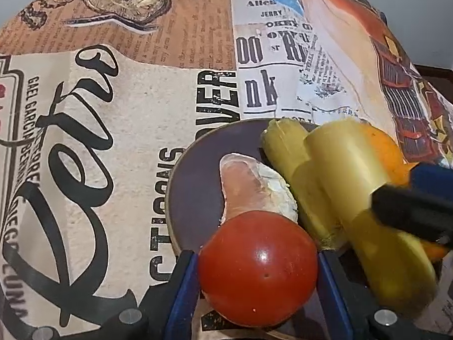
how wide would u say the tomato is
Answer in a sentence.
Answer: That'd be about 0.043 metres.
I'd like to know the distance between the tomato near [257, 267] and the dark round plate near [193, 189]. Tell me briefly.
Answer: Approximately 0.099 metres.
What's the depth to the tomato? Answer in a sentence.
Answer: It's 0.103 metres away.
